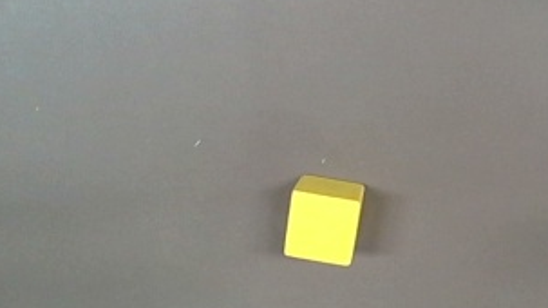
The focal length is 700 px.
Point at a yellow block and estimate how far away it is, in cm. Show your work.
Pixel: (322, 205)
Edge pixels: (290, 214), (357, 226)
Span in the image = sqrt((357 - 290)^2 + (226 - 214)^2) = 68 px
True span: about 4.9 cm
Distance from the camera = focal length * true span / span in the image = 700 * 4.9 / 68 = 50.4 cm
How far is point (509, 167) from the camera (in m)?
0.53
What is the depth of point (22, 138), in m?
0.55
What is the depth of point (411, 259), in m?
0.55
